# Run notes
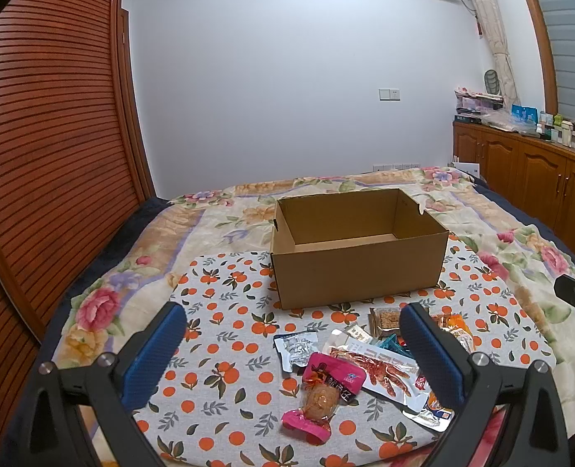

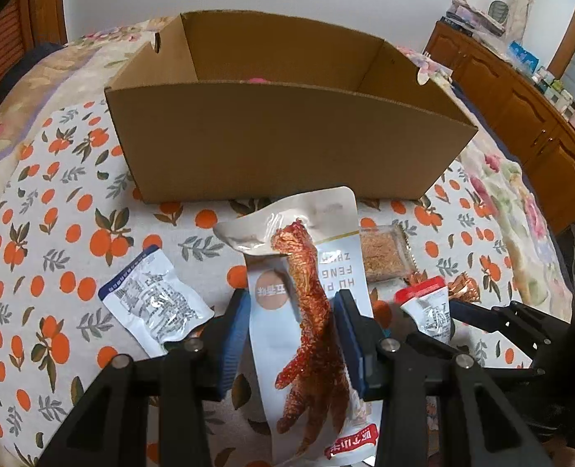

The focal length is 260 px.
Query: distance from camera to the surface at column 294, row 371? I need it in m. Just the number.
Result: 0.11
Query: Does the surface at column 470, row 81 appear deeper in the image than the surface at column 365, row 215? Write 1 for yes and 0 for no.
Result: 1
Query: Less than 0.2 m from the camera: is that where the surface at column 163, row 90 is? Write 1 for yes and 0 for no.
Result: 1
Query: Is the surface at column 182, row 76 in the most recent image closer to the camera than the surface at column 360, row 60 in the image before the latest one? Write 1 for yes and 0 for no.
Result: 1
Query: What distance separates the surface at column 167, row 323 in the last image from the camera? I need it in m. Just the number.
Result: 0.15
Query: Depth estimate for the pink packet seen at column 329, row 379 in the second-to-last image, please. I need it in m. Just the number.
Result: 0.29
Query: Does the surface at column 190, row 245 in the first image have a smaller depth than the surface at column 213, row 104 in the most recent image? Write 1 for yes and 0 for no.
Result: 0
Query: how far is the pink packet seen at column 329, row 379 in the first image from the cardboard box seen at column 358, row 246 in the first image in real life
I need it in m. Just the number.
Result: 0.20
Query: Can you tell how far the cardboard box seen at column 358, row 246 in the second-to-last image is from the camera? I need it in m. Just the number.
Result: 0.38
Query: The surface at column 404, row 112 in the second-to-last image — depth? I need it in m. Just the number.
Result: 1.68
